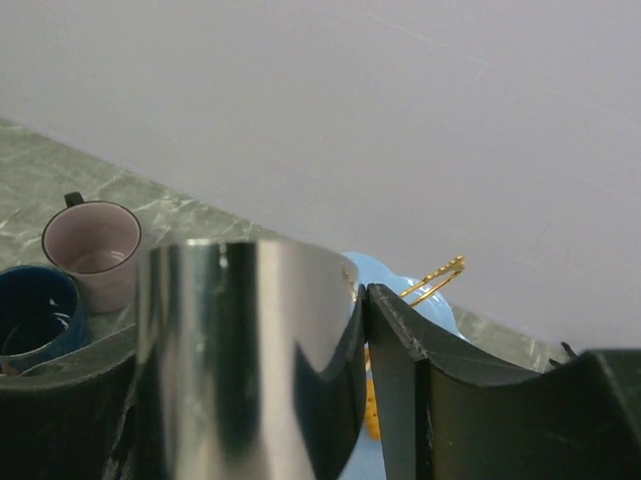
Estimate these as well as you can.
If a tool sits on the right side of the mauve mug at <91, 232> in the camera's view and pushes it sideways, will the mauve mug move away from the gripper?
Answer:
yes
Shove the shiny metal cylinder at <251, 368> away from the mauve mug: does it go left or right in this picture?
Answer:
right
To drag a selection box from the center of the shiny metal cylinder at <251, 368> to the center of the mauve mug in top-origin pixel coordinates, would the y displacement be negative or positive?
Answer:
negative
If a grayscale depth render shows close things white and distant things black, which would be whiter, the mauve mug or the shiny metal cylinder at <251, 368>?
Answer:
the shiny metal cylinder
